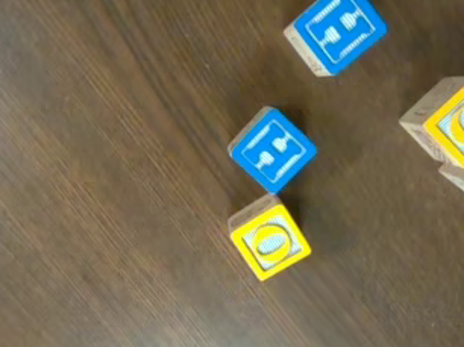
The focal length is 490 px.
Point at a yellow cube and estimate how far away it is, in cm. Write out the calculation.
Location: (266, 235)
Opposite edges: (247, 206), (286, 267)
Span in pixels = sqrt((286 - 247)**2 + (267 - 206)**2) = 72 px
Actual span ~ 3.7 cm
Depth = focal length * actual span / span in pixels = 490 * 3.7 / 72 = 25.2 cm
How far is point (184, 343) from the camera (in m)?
0.299
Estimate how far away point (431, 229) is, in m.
0.269
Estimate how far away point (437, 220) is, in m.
0.268
